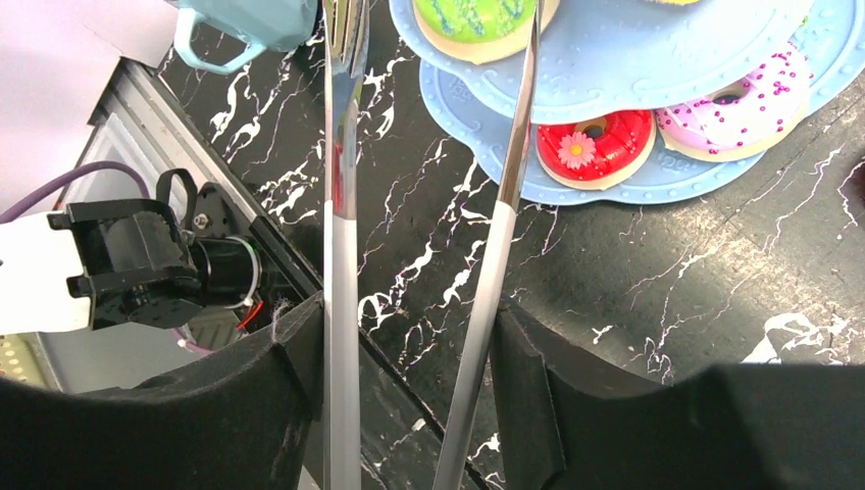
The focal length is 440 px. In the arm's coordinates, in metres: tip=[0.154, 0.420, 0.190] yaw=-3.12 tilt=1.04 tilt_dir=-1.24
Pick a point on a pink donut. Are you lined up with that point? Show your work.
Pink donut: pixel (728, 125)
Spot straight below the gripper: (534, 295)
Gap right in the picture: about 0.113 m
Gap up in the picture: about 0.084 m
Picture right, in the arm's axes = (cos(yaw), sin(yaw)) = (cos(-3.12), sin(-3.12)) = (-1.000, -0.022)
Picture up, in the arm's axes = (-sin(yaw), cos(yaw)) = (0.022, -1.000)
Move = gap right * picture right + gap up * picture up = 0.113 * (-1.000, -0.022) + 0.084 * (0.022, -1.000) = (-0.111, -0.086) m
New position = tip + move = (0.154, 0.420) + (-0.111, -0.086) = (0.043, 0.334) m
Distance to move = sqrt((-0.111)^2 + (-0.086)^2) = 0.140 m
Lined up (within 0.02 m)? 0.140 >= 0.02, so no
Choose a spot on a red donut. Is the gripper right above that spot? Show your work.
Red donut: pixel (593, 152)
Spot straight below the gripper: (534, 295)
Gap right in the picture: about 0.048 m
Gap up in the picture: about 0.079 m
Picture right, in the arm's axes = (cos(yaw), sin(yaw)) = (cos(-3.12), sin(-3.12)) = (-1.000, -0.022)
Picture up, in the arm's axes = (-sin(yaw), cos(yaw)) = (0.022, -1.000)
Move = gap right * picture right + gap up * picture up = 0.048 * (-1.000, -0.022) + 0.079 * (0.022, -1.000) = (-0.046, -0.080) m
New position = tip + move = (0.154, 0.420) + (-0.046, -0.080) = (0.108, 0.340) m
Distance to move = sqrt((-0.046)^2 + (-0.080)^2) = 0.092 m
Lined up (within 0.02 m)? 0.092 >= 0.02, so no
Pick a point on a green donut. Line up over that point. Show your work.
Green donut: pixel (469, 20)
Spot straight below the gripper: (534, 295)
Gap right in the picture: about 0.012 m (measured parallel to the ground, though from here the point appears left of the landing spot)
Gap up in the picture: about 0.114 m
Picture right, in the arm's axes = (cos(yaw), sin(yaw)) = (cos(-3.12), sin(-3.12)) = (-1.000, -0.022)
Picture up, in the arm's axes = (-sin(yaw), cos(yaw)) = (0.022, -1.000)
Move = gap right * picture right + gap up * picture up = 0.012 * (-1.000, -0.022) + 0.114 * (0.022, -1.000) = (-0.009, -0.114) m
New position = tip + move = (0.154, 0.420) + (-0.009, -0.114) = (0.145, 0.306) m
Distance to move = sqrt((-0.009)^2 + (-0.114)^2) = 0.114 m
Lined up before moving (within 0.02 m)? 0.114 >= 0.02, so no
